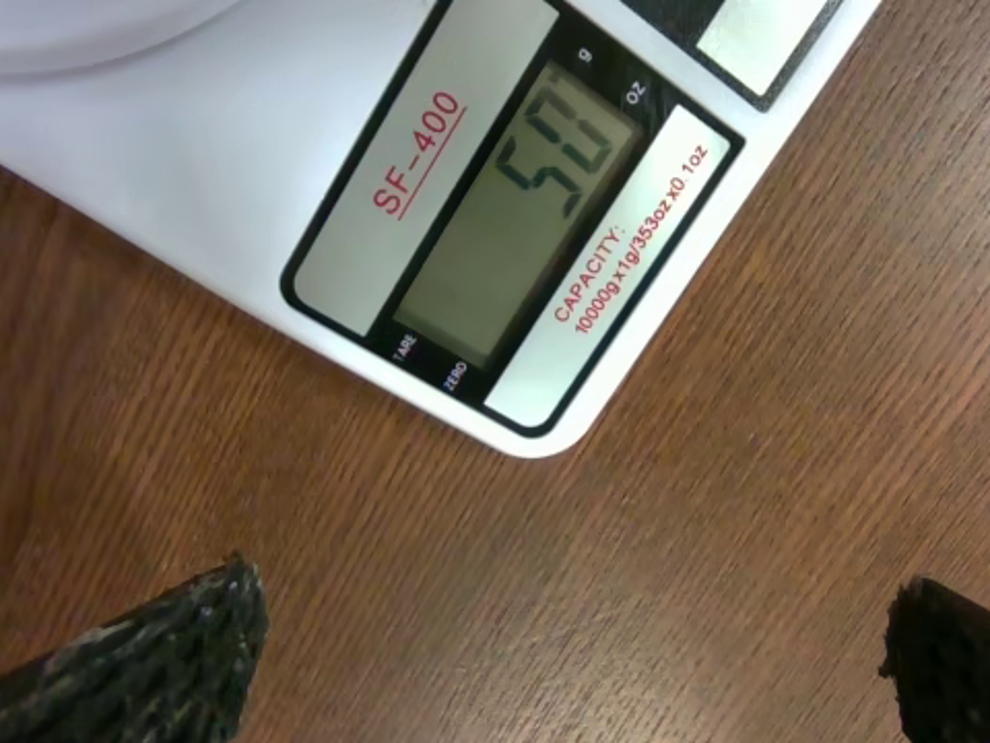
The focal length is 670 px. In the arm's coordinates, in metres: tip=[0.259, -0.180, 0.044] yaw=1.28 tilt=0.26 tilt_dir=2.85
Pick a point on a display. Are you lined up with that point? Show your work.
Display: at (568, 141)
Where the gripper would land: (585, 475)
Offset right in the picture ≈ -0.004 m
Offset up in the picture ≈ 0.068 m
Picture right, in the arm's axes = (cos(yaw), sin(yaw)) = (cos(1.28), sin(1.28)) = (0.287, 0.958)
Picture up, in the arm's axes = (-sin(yaw), cos(yaw)) = (-0.958, 0.287)
Move = offset right · picture right + offset up · picture up = -0.004 · (0.287, 0.958) + 0.068 · (-0.958, 0.287) = (-0.066, 0.016) m
Goal = tip + move = (0.259, -0.180) + (-0.066, 0.016) = (0.193, -0.164) m
Distance to move = √((-0.066)² + 0.016²) = 0.068 m
Lined up (within 0.02 m)? 0.068 ≥ 0.02, so no
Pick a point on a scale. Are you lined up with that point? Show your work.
Scale: at (444, 176)
Where the gripper would land: (585, 475)
Offset right in the picture ≈ -0.025 m
Offset up in the picture ≈ 0.062 m
Picture right, in the arm's axes = (cos(yaw), sin(yaw)) = (cos(1.28), sin(1.28)) = (0.287, 0.958)
Picture up, in the arm's axes = (-sin(yaw), cos(yaw)) = (-0.958, 0.287)
Move = offset right · picture right + offset up · picture up = -0.025 · (0.287, 0.958) + 0.062 · (-0.958, 0.287) = (-0.067, -0.006) m
Goal = tip + move = (0.259, -0.180) + (-0.067, -0.006) = (0.192, -0.186) m
Distance to move = √((-0.067)² + (-0.006)²) = 0.067 m
Lined up (within 0.02 m)? 0.067 ≥ 0.02, so no
